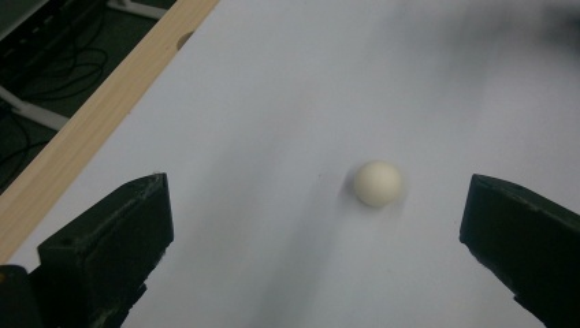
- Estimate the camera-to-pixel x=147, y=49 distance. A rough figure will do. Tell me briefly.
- The depth is 45cm.
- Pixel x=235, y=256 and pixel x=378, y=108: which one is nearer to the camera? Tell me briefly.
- It looks like pixel x=235, y=256 is nearer.
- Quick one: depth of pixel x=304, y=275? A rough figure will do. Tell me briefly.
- Depth: 25cm.
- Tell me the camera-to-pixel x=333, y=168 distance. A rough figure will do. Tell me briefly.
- Roughly 30cm.
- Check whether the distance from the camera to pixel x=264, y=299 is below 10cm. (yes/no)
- No.
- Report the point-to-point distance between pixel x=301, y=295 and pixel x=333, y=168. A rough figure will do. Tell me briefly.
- 12cm or so.
